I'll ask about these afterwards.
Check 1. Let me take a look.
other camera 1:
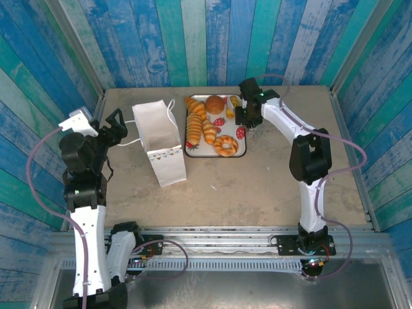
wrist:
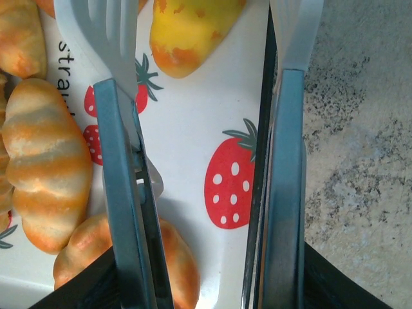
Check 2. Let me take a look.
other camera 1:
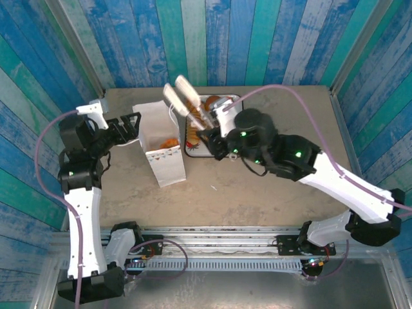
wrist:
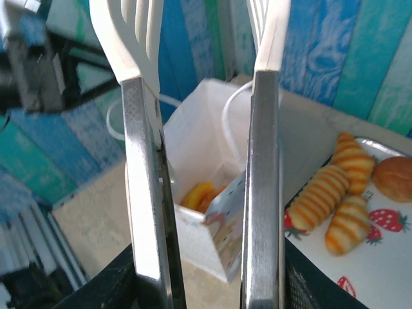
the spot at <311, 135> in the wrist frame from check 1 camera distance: 0.178 metres.
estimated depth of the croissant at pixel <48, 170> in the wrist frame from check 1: 0.170 metres.
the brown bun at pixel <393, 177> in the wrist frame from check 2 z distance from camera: 0.475 metres.
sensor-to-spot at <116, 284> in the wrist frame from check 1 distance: 0.065 metres.
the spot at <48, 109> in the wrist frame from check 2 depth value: 0.209 metres.
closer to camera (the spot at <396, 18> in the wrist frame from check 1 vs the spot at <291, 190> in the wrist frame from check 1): The spot at <291, 190> in the wrist frame from check 1.
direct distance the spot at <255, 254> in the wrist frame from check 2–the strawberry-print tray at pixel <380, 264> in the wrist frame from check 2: 0.484 metres.
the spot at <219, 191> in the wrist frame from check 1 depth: 0.187 metres.
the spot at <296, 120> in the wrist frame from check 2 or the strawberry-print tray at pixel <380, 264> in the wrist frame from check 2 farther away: The spot at <296, 120> in the wrist frame from check 2.
